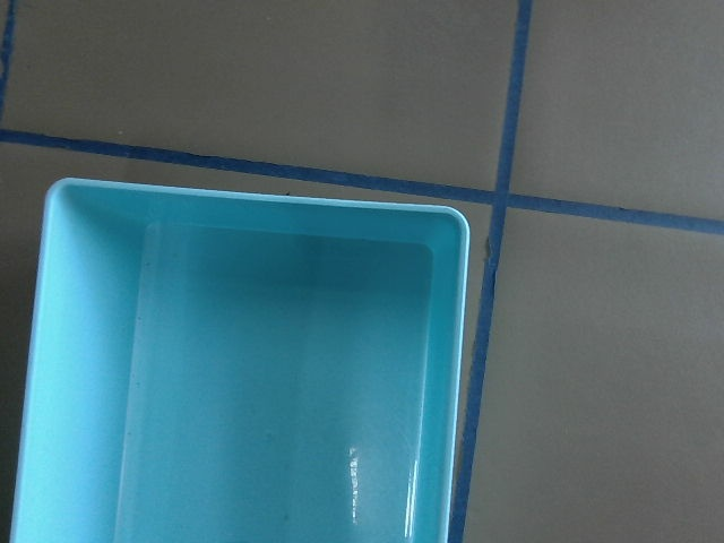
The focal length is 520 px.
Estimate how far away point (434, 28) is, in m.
0.40
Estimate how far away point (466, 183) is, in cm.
39.6
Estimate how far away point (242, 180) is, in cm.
40.7
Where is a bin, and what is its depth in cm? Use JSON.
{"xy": [453, 338], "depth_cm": 30.4}
